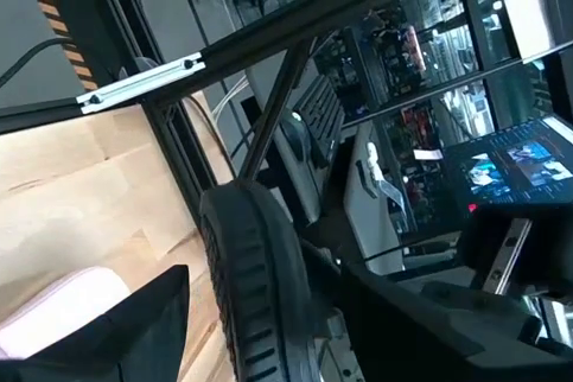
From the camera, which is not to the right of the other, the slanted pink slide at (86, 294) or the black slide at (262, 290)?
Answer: the slanted pink slide
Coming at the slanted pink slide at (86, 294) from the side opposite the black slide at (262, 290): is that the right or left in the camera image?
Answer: left
